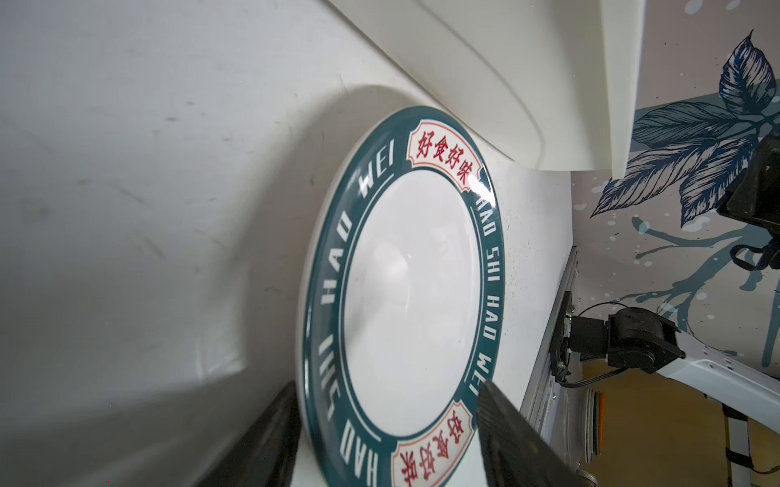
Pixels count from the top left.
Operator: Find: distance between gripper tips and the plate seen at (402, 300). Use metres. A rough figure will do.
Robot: 0.05 m
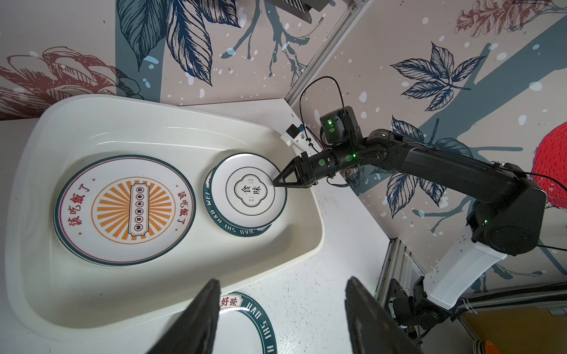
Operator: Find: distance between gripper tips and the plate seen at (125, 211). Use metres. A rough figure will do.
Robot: 0.34 m
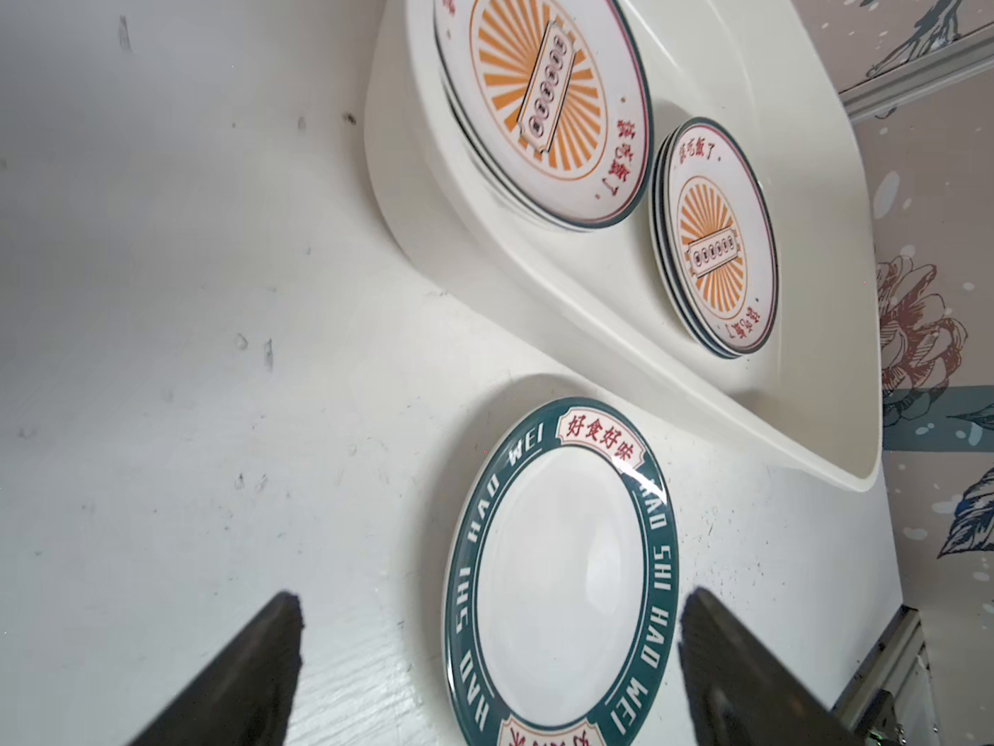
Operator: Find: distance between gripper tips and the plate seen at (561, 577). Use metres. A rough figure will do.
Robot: 0.19 m
